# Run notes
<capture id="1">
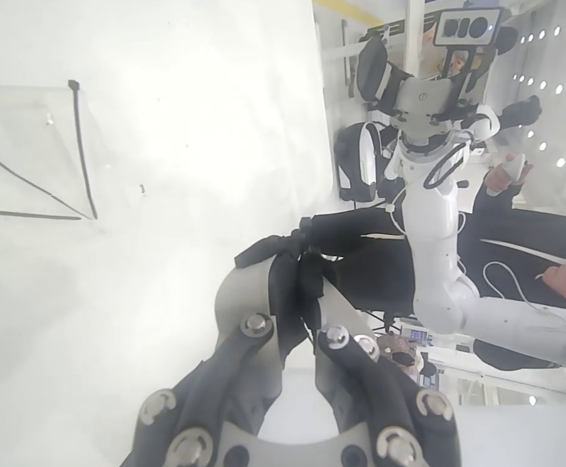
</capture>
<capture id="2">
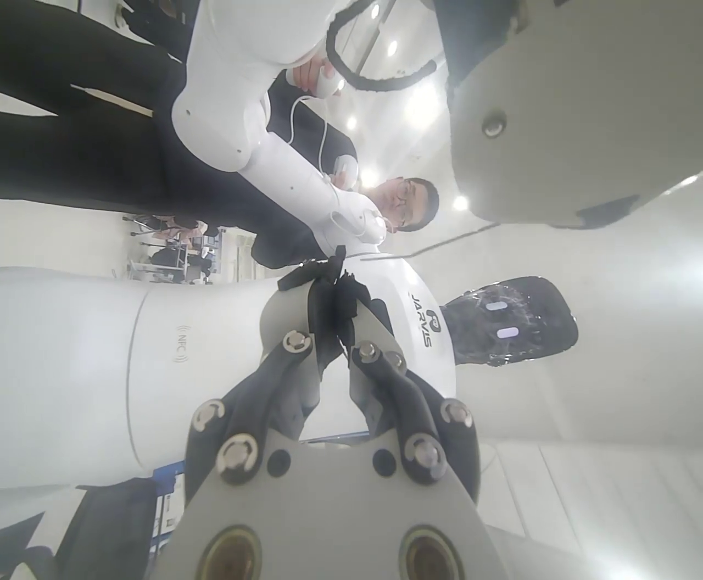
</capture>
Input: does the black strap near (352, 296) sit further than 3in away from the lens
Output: yes
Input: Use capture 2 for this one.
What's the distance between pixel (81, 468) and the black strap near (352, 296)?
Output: 11.2in
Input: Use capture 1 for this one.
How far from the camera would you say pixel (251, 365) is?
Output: 3.1in
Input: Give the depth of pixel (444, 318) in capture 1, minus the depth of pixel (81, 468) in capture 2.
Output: 12.4in
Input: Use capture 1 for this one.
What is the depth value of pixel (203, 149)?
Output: 13.8in
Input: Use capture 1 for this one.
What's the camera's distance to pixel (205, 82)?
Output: 13.9in
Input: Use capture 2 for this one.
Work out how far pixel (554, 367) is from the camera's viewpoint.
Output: 144.6in
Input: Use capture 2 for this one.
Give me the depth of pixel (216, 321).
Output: 10.7in
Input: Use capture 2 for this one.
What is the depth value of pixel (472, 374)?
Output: 167.8in
